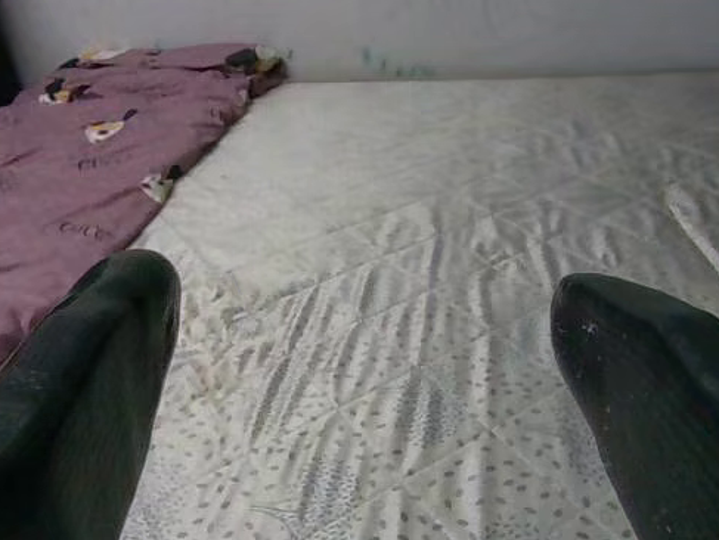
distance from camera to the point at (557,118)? 1112 millimetres.
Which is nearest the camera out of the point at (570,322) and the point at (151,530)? The point at (570,322).
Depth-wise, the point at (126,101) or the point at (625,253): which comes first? The point at (625,253).
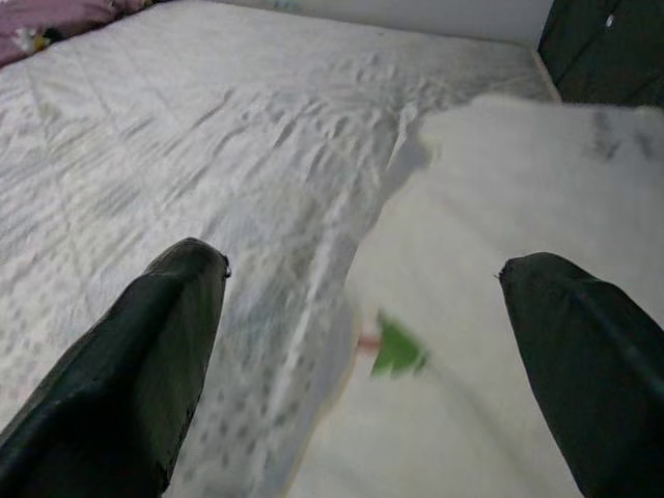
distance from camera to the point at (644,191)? 311 millimetres.
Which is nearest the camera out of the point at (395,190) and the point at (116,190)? The point at (395,190).
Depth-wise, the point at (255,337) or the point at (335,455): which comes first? The point at (335,455).
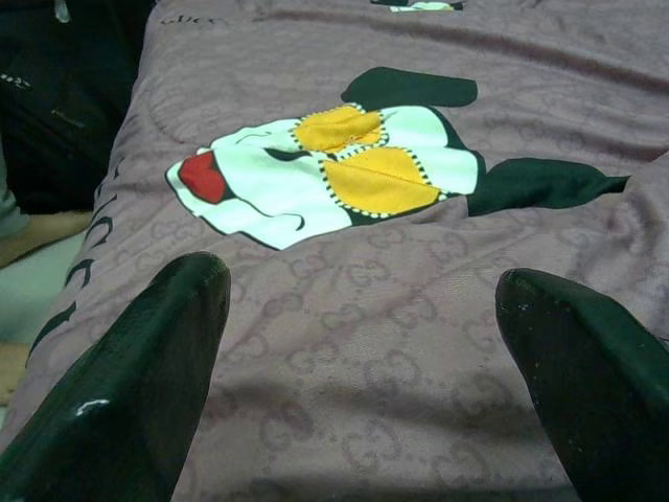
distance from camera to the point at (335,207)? 241 millimetres.
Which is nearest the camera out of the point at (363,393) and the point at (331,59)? The point at (363,393).
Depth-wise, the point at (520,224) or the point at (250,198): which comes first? The point at (520,224).
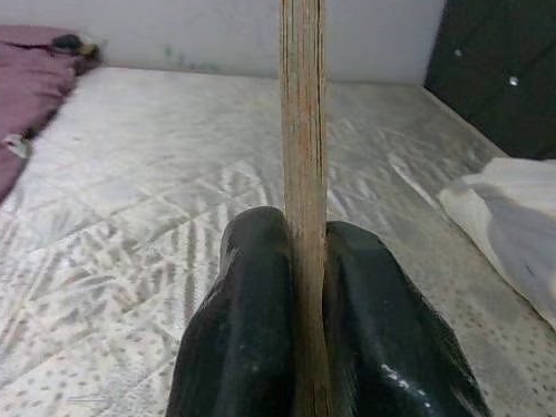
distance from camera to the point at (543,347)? 622 millimetres.
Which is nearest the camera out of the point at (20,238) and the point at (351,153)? The point at (20,238).
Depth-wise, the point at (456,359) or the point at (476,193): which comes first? The point at (456,359).
